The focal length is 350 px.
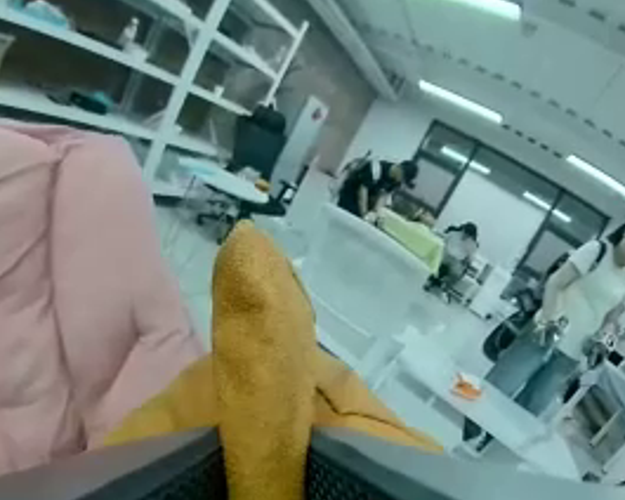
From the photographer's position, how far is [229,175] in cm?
183.3

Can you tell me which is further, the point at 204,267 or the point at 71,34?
the point at 204,267

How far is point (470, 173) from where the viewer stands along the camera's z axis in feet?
18.86

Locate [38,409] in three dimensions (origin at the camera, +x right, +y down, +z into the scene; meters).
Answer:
(-0.371, 0.225, 0.382)

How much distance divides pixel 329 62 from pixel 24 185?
506.3 centimetres

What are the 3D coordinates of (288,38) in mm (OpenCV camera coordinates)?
(-215, -2372, 3656)

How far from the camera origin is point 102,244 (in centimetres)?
45.8

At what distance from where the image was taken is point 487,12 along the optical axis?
2888 mm

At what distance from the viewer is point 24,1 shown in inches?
59.70

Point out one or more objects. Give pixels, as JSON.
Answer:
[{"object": "orange fabric", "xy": [262, 430]}]

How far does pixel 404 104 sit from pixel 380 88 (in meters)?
0.57

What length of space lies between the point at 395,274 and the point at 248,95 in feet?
10.79

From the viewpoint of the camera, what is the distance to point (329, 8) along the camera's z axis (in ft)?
11.78

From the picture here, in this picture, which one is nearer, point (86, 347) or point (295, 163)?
point (86, 347)

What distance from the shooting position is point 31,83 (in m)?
1.84

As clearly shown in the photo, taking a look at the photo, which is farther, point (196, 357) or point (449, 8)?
point (449, 8)

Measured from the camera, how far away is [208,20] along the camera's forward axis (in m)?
2.15

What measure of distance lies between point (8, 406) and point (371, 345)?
3.839 feet
